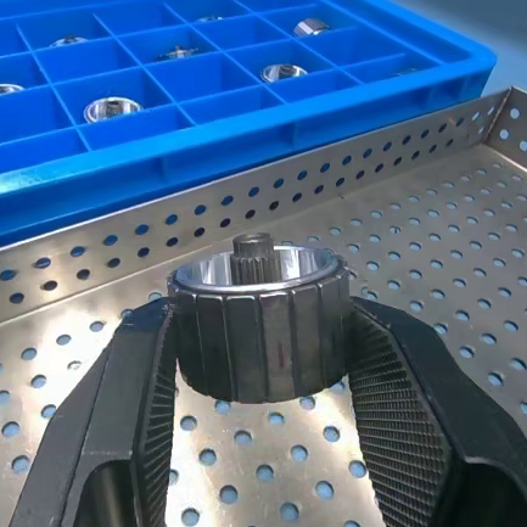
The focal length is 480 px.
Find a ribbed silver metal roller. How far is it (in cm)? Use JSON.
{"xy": [261, 323], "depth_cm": 8.1}
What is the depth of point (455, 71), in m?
0.295
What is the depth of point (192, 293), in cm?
8.5
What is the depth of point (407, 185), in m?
0.311
